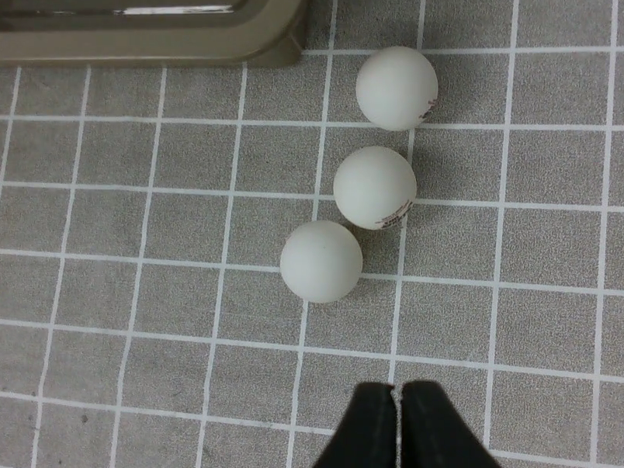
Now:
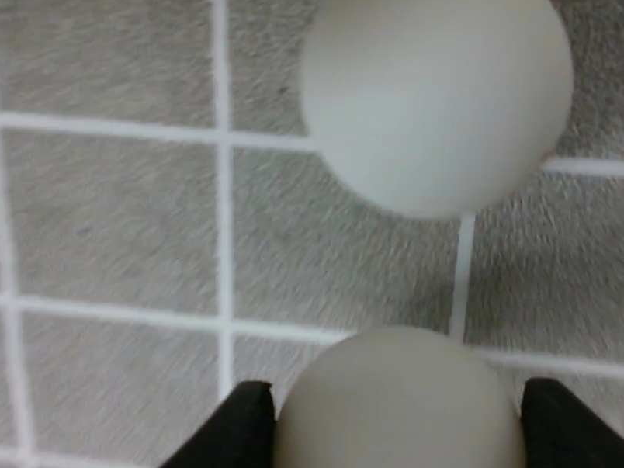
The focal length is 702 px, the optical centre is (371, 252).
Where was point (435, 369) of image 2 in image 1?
[388, 159]
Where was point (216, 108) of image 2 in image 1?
[322, 114]
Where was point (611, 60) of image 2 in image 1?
[455, 90]
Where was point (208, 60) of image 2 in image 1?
[321, 98]
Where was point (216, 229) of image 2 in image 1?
[319, 158]
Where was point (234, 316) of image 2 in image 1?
[323, 192]
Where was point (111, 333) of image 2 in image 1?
[274, 203]
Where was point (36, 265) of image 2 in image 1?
[248, 177]
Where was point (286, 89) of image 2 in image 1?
[347, 106]
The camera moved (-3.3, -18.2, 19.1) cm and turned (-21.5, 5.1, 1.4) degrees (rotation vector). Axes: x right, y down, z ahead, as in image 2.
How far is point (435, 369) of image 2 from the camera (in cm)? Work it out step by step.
Same point in image 1: (388, 159)
Lens distortion: small
Corrected for the turn = (388, 159) rotated by (21.5, -5.1, -1.4) degrees = (317, -138)
Shift in y = -138 - 369 = -507 px
Pixels from centre = -138 - 252 = -390 px
Depth = (focal length × move down - pixels from centre × move ahead) / shift = (702 × (-18.2) - (-390) × 19.1) / (-507) = (-12776.4 - (-7449)) / (-507) = -5327.4 / (-507) = 10.5 cm
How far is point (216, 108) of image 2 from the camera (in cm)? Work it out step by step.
Same point in image 1: (322, 114)
Lens distortion: small
Corrected for the turn = (322, 114) rotated by (21.5, -5.1, -1.4) degrees = (237, -199)
Shift in y = -199 - 108 = -307 px
Pixels from centre = -199 - 252 = -451 px
Depth = (focal length × move down - pixels from centre × move ahead) / shift = (702 × (-18.2) - (-451) × 19.1) / (-307) = (-12776.4 - (-8614.1)) / (-307) = -4162.3 / (-307) = 13.6 cm
